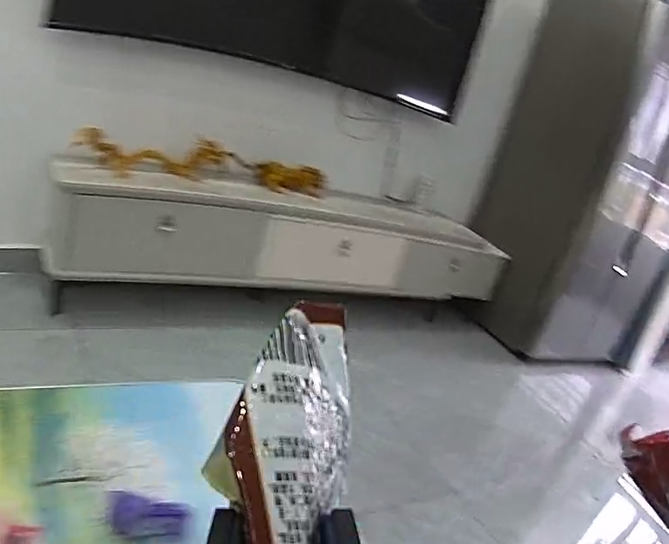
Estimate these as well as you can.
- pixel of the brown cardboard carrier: Not in view.
